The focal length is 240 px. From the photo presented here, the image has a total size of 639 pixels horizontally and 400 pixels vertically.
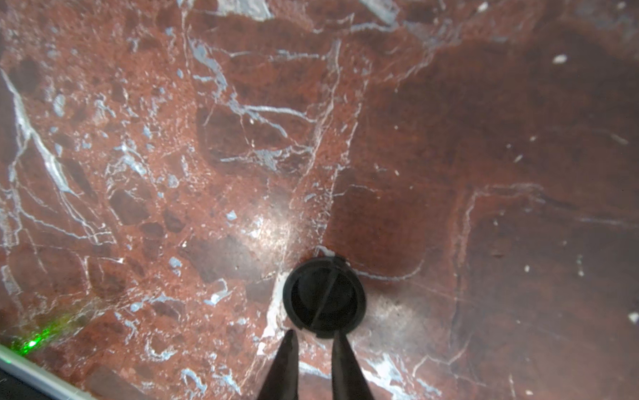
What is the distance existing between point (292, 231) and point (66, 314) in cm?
13.7

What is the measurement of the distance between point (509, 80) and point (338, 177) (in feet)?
0.219

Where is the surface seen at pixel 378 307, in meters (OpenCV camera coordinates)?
(0.026, 0.044, 0.107)

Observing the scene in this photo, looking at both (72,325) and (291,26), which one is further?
(72,325)

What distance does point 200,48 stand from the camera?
9.4cm

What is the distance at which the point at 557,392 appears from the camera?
10.6 cm

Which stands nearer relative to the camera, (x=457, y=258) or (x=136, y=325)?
(x=457, y=258)

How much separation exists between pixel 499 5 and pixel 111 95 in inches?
5.98

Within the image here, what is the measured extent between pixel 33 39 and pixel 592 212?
0.768ft

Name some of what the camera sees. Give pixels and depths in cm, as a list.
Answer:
- loose black round disc (325, 296): 10.4 cm

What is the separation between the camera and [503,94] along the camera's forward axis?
8.7 cm

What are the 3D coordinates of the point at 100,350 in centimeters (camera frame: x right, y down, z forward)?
(-12.2, 7.8, 13.0)

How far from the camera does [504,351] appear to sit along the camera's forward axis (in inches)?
4.13

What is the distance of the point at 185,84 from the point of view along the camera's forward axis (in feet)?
0.320

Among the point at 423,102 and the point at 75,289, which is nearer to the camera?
the point at 423,102

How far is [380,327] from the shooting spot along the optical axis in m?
0.109

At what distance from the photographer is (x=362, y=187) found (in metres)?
0.098

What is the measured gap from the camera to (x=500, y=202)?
0.094m
